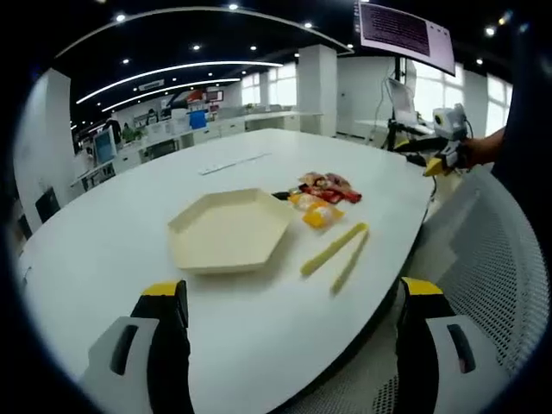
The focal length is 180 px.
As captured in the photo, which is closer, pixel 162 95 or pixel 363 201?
pixel 363 201

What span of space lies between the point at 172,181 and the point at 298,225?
473 millimetres

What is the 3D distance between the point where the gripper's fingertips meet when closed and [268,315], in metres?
0.09

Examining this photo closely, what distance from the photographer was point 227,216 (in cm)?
33.1

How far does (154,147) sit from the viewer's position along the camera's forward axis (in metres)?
2.48

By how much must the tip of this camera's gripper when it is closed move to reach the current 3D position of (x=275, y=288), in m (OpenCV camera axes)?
(-0.014, 0.052, 0.082)

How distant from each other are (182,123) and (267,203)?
2463 mm

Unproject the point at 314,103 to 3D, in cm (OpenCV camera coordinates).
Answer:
(64.2, -255.3, 403.4)

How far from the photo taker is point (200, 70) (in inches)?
170.71

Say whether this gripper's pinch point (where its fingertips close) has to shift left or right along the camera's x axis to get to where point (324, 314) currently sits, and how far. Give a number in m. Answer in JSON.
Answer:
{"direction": "right", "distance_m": 0.042}

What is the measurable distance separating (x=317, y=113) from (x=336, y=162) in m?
3.69

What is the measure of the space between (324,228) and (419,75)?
4.83 meters

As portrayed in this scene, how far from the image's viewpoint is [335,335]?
149mm

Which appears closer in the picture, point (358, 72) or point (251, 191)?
point (251, 191)

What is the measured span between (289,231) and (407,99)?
42.13 inches

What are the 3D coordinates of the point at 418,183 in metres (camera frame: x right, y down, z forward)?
(0.406, -0.068, 0.461)

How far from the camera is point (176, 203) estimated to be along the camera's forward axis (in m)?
0.39

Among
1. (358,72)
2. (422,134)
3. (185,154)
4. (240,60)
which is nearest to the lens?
(422,134)

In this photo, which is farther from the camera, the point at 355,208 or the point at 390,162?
the point at 390,162

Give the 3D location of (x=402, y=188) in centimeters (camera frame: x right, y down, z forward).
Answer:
(31.1, -4.5, 42.9)

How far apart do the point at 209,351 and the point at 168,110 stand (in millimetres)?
7152

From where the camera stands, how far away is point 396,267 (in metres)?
0.22

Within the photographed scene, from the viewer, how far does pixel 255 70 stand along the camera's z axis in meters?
5.31

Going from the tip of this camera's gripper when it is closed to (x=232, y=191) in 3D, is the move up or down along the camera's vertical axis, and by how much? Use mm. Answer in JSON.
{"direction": "up", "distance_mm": 77}

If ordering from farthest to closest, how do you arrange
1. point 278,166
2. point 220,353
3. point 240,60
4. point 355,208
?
point 240,60 > point 278,166 > point 355,208 > point 220,353

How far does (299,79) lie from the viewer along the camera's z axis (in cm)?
401.7

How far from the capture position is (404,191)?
41.9cm
